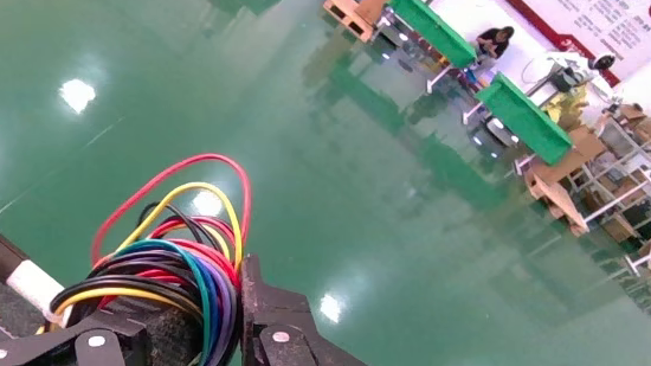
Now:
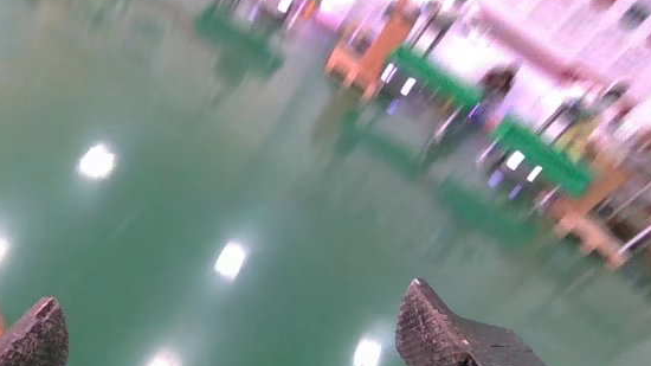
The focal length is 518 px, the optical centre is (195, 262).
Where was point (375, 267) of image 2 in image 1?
[351, 210]
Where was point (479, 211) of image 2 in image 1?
[459, 169]
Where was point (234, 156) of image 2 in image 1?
[222, 88]
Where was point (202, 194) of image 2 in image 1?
[187, 122]
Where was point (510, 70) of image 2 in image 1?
[508, 29]
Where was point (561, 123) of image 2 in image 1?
[548, 90]
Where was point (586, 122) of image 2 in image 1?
[572, 91]
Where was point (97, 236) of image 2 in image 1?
[78, 150]
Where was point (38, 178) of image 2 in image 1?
[21, 86]
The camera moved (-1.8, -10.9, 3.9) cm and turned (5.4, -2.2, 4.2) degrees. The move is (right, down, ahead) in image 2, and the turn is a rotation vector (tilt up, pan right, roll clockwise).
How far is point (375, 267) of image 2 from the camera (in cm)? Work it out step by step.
Same point in image 1: (351, 210)
Lens distortion: small
Corrected for the turn = (351, 210) rotated by (-5.4, 2.2, -4.2) degrees = (369, 247)
Disparity in y = 247 - 267 = -20 px
Pixels from centre = 247 - 262 = -15 px
Depth = (focal length * move down - pixels from centre * move ahead) / disparity = (518 * (-10.9) - (-15) * 3.9) / (-20) = (-5646.2 - (-58.5)) / (-20) = -5587.7 / (-20) = 279.4 cm
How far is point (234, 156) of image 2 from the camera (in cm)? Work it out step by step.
Same point in image 1: (222, 88)
Lens distortion: small
Corrected for the turn = (222, 88) rotated by (-5.4, 2.2, -4.2) degrees = (230, 138)
Disparity in y = 138 - 156 = -18 px
Pixels from centre = 138 - 262 = -124 px
Depth = (focal length * move down - pixels from centre * move ahead) / disparity = (518 * (-10.9) - (-124) * 3.9) / (-18) = (-5646.2 - (-483.6)) / (-18) = -5162.6 / (-18) = 286.8 cm
